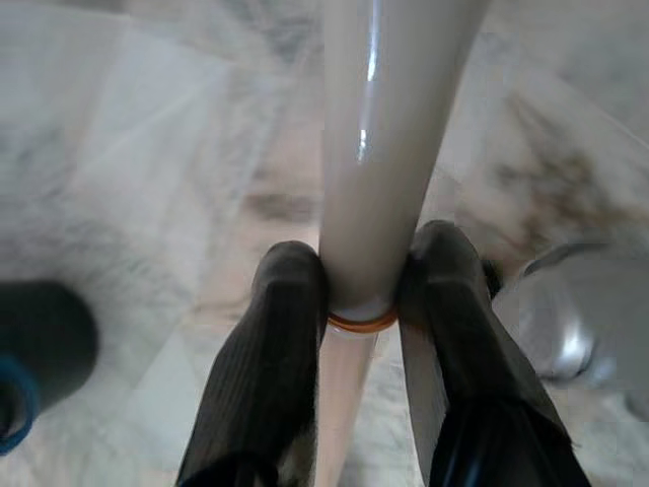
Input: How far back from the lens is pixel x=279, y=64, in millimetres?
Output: 708 millimetres.
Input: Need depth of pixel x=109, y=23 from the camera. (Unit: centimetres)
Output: 84 centimetres.
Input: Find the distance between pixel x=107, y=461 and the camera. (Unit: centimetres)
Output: 83 centimetres.
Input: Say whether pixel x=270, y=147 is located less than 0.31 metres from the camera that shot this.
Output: Nope.
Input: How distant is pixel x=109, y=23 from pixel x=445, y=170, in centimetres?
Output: 74 centimetres.
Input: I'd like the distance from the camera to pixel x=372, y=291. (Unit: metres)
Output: 0.09 metres.
